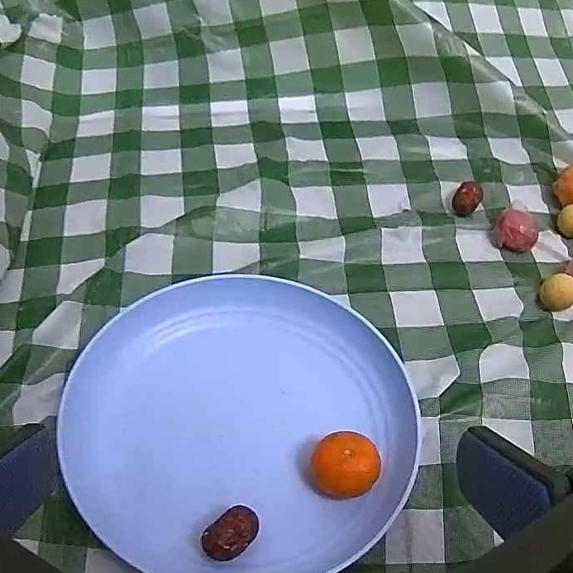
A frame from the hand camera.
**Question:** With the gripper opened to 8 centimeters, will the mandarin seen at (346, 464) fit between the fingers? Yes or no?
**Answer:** Yes

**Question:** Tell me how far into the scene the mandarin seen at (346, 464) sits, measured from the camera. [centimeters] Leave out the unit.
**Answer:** 30.4

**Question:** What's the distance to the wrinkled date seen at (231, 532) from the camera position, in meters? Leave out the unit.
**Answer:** 0.284

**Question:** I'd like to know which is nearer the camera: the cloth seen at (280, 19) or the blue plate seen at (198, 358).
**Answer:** blue plate

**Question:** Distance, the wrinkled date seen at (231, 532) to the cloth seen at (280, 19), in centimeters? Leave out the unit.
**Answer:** 43.6

